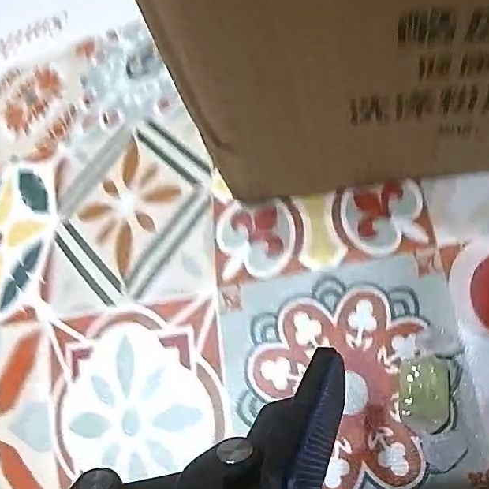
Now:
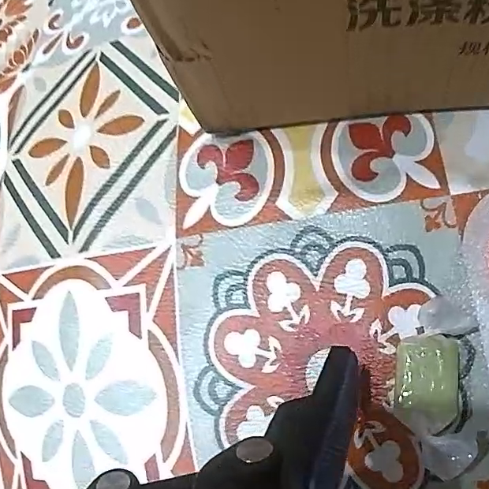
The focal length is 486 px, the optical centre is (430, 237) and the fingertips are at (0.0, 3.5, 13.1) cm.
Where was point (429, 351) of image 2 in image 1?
[425, 369]
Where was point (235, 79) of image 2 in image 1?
[262, 161]
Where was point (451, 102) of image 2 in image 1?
[435, 170]
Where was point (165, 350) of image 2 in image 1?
[211, 378]
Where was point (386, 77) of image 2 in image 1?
[382, 155]
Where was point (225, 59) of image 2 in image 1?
[255, 146]
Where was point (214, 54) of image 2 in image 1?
[247, 144]
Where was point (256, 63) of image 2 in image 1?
[280, 149]
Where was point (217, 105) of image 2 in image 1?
[248, 181]
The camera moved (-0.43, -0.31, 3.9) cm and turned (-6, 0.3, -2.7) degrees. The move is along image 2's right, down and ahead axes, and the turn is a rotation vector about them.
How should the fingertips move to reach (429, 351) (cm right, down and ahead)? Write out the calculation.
Match in image 1: (425, 369)
Lens distortion: small
Without the rotation = (425, 369) rotated by (6, -0.3, 2.7) degrees = (418, 315)
Parallax in y = 315 - 351 = -36 px
Pixels from centre = 315 - 237 = 78 px
Depth = (focal length · move down - pixels from centre · move ahead) / parallax = (486 · (-0.31) - 78 · 3.9) / (-36) = (-150.66 - 304.2) / (-36) = -454.86 / (-36) = 12.6 cm
Right of the camera = (x - centre x) · depth / focal length = (429 - 430) · 12.6 / 486 = 0.0 cm
Down from the camera = (y - centre y) · depth / focal length = (351 - 237) · 12.6 / 486 = 3.0 cm
From the fingertips = (right, down, depth) - fingertips = (0.0, 3.0, 12.6) - (0.0, 3.5, 13.1) = (0.0, -0.5, -0.5) cm
Would closing now pinch that exact spot? yes
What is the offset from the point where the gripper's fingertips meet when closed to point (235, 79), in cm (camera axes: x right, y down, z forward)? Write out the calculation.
Match in image 1: (262, 161)
Lens distortion: too large to triangulate
Depth by eye ≈ 12.4 cm
Right of the camera ≈ -5.5 cm
Down from the camera ≈ -4.5 cm
From the fingertips = (right, down, depth) - fingertips = (-5.5, -4.5, 12.4) - (0.0, 3.5, 13.1) = (-5.5, -8.0, -0.7) cm
Would closing now pinch that exact spot? no
